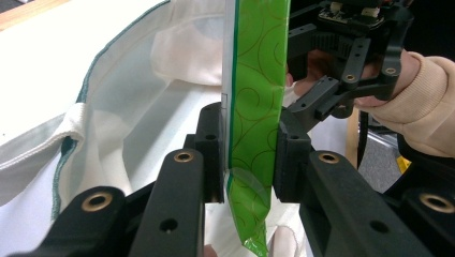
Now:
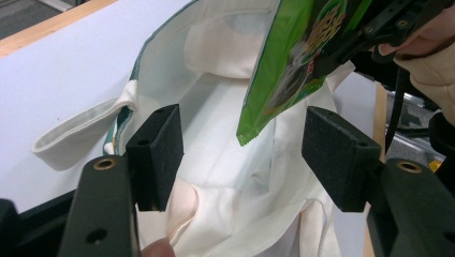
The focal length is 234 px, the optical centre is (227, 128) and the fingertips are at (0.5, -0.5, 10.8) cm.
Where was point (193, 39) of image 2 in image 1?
[160, 45]
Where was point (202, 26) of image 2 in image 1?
[169, 31]
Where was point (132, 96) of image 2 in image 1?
[76, 124]
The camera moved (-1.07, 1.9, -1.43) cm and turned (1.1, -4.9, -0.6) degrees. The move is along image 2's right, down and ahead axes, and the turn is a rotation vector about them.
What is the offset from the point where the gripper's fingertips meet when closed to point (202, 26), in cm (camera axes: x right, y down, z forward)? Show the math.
Match in image 1: (169, 31)
Lens distortion: small
Corrected for the turn = (169, 31) rotated by (-1.1, 4.9, 0.6) degrees = (191, 37)
Shift in x = 191 - 202 = -11 px
Pixels from centre = 191 - 227 = -36 px
Depth = (focal length * move right - pixels from centre * move ahead) / shift = (234 * (-1.07) - (-36) * (-1.43)) / (-11) = (-250.38 - 51.48) / (-11) = -301.86 / (-11) = 27.4 cm
Right of the camera: about -3.0 cm
Down from the camera: about -12.2 cm
From the fingertips = (right, down, depth) - fingertips = (-3.0, -12.2, 27.4) - (0.5, -0.5, 10.8) = (-3.5, -11.7, 16.6) cm
Between the fingers? no
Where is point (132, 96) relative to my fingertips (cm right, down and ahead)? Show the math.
Match in image 1: (76, 124)
Lens distortion: small
Corrected for the turn = (76, 124) rotated by (-1.1, 4.9, 0.6) degrees = (103, 127)
Shift in y = 127 - 96 = 31 px
Pixels from centre = 127 - 128 = -1 px
Depth = (focal length * move down - pixels from centre * move ahead) / shift = (234 * 1.9 - (-1) * (-1.43)) / 31 = (444.6 - 1.43) / 31 = 443.17 / 31 = 14.3 cm
Right of the camera = (x - centre x) * depth / focal length = (132 - 227) * 14.3 / 234 = -5.8 cm
Down from the camera = (y - centre y) * depth / focal length = (96 - 128) * 14.3 / 234 = -2.0 cm
From the fingertips = (right, down, depth) - fingertips = (-5.8, -2.0, 14.3) - (0.5, -0.5, 10.8) = (-6.3, -1.5, 3.5) cm
Between the fingers? no
